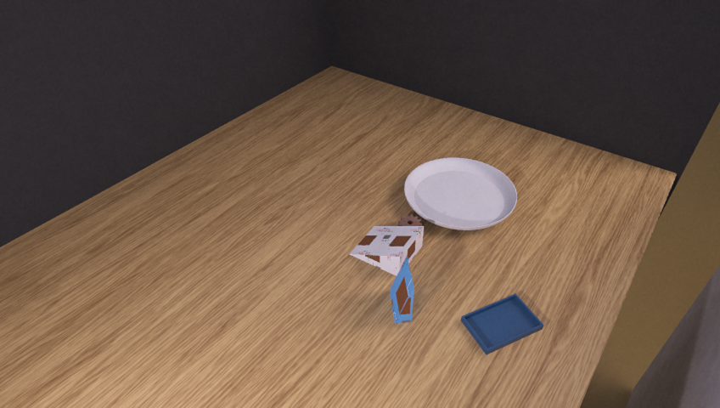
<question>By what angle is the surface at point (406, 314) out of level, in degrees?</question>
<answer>90°</answer>
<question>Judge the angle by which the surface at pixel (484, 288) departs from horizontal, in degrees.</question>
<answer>0°</answer>
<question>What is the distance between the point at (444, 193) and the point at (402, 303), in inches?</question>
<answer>15 inches</answer>
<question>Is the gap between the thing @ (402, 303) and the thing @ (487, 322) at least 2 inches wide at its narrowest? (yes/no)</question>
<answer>Yes</answer>
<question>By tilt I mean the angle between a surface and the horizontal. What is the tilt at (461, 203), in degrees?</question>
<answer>0°</answer>
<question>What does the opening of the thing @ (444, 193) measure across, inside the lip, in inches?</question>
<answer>10 inches</answer>
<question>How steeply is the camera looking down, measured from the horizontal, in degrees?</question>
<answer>40°</answer>
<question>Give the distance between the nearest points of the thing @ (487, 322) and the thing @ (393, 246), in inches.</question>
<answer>6 inches</answer>
